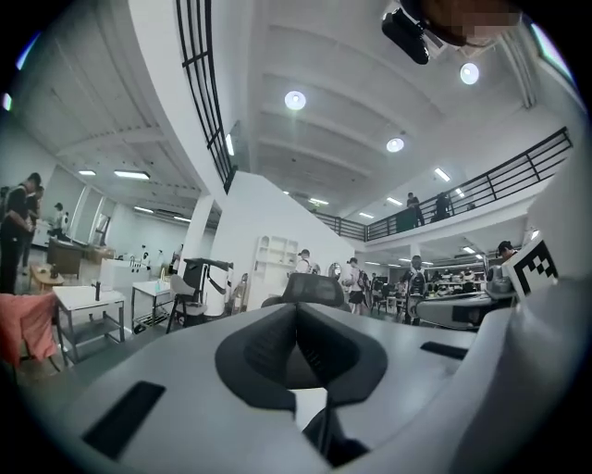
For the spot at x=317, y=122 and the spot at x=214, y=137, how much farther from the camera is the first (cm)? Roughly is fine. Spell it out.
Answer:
One hundred ninety centimetres
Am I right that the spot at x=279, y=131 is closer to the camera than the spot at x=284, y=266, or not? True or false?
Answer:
False
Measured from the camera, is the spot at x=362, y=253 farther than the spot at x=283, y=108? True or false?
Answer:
True
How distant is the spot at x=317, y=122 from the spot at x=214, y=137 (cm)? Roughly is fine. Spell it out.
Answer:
Three hundred seventy centimetres
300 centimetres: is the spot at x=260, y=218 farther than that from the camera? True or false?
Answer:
True
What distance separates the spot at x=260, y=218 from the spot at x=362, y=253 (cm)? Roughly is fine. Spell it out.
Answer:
Four hundred sixty-six centimetres
